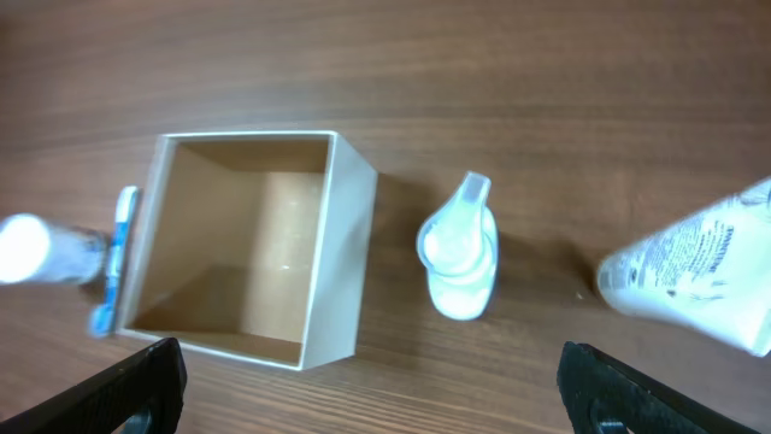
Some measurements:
Input: In the direction the gripper is pointing, how far off is the container seen at 245,287? Answer in a sentence.
Output: The fingertips would come level with the container seen at 245,287 after a forward move of 282 millimetres.
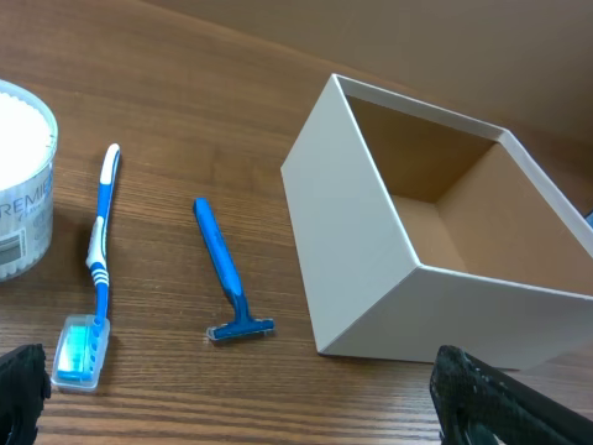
Input: In the direction the gripper is pointing, how far off is the blue-and-white toothbrush seen at 83,345? Answer in a sentence.
Output: The fingertips would come level with the blue-and-white toothbrush seen at 83,345 after a forward move of 88 millimetres.
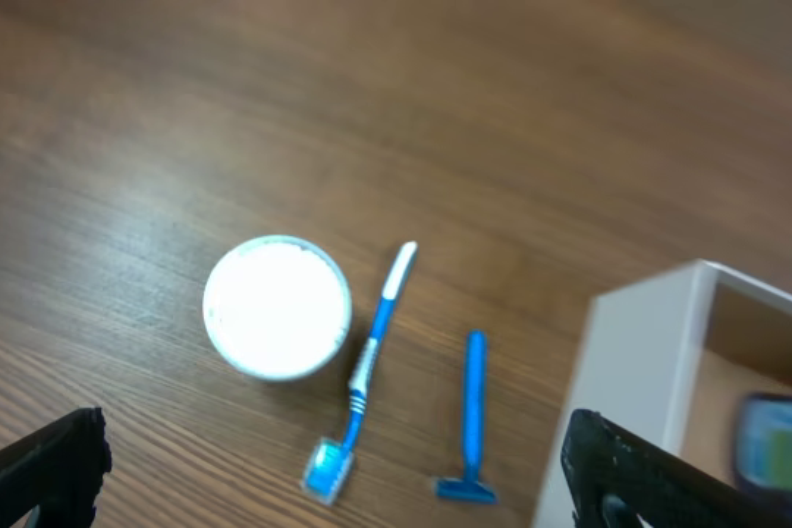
Input: In the direction the gripper is pointing, how far off is the box seen at 726,345? Answer in a sentence.
Output: The fingertips would come level with the box seen at 726,345 after a forward move of 216 millimetres.
